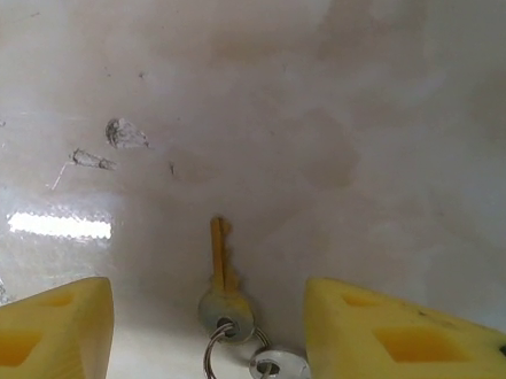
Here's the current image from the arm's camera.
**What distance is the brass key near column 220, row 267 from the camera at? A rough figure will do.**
10 cm

